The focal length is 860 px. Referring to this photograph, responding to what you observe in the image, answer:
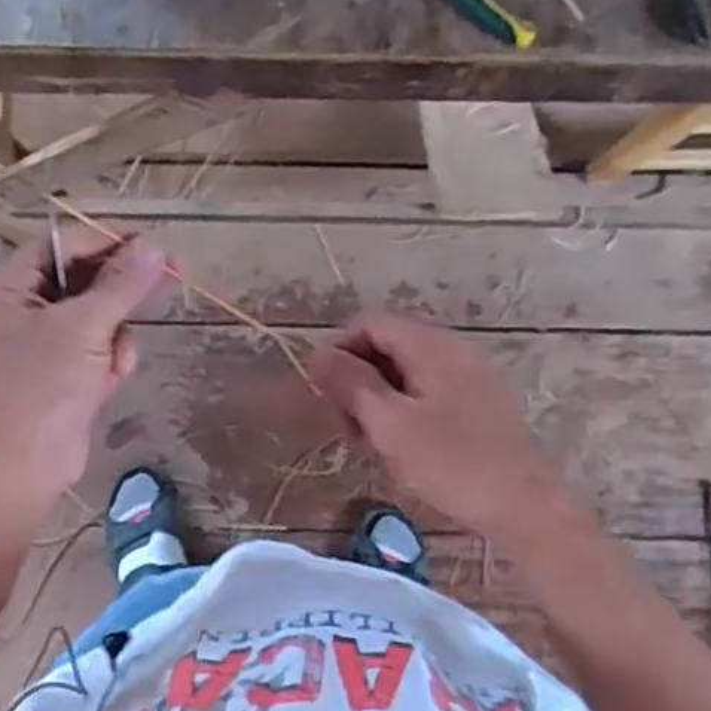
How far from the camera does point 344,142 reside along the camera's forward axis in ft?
4.32

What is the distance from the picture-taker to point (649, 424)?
4.400 ft

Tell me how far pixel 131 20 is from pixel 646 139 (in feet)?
2.57

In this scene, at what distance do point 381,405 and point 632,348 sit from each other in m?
1.01

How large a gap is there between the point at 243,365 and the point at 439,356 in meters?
0.88

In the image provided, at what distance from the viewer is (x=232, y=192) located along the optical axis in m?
1.32

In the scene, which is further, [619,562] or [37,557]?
[37,557]

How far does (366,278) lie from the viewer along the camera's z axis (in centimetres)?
131.9

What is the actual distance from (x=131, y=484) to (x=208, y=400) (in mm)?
163

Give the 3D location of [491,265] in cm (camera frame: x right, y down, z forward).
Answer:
(20.5, -13.7, 131.1)

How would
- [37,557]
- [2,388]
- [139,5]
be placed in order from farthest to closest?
[37,557]
[139,5]
[2,388]

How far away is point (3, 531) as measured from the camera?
0.36 meters

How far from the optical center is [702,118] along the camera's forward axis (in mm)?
1078

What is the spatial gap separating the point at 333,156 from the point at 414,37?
71.3 centimetres

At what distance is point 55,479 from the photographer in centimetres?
37.6

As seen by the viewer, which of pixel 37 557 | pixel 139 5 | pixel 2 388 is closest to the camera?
pixel 2 388

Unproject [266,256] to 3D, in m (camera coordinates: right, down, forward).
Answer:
(-0.135, -0.151, 1.306)

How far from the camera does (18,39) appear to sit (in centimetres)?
59.2

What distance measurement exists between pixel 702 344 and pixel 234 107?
86.1 centimetres

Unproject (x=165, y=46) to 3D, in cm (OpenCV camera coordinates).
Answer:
(-13.8, -22.5, 61.0)

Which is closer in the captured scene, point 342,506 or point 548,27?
point 548,27

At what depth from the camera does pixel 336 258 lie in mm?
1313

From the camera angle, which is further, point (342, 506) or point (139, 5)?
point (342, 506)
